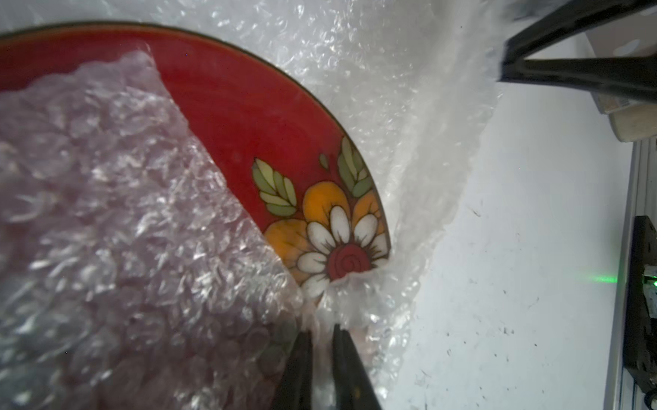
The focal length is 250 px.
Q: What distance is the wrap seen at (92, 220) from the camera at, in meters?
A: Approx. 0.07 meters.
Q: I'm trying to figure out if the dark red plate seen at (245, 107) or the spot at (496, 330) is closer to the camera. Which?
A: The dark red plate seen at (245, 107).
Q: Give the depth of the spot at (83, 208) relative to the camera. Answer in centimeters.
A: Approx. 6 centimeters.
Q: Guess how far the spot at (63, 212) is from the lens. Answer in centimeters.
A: Approx. 6 centimeters.
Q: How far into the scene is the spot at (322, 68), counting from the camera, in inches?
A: Approx. 5 inches.
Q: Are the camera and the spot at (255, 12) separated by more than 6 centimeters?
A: Yes.
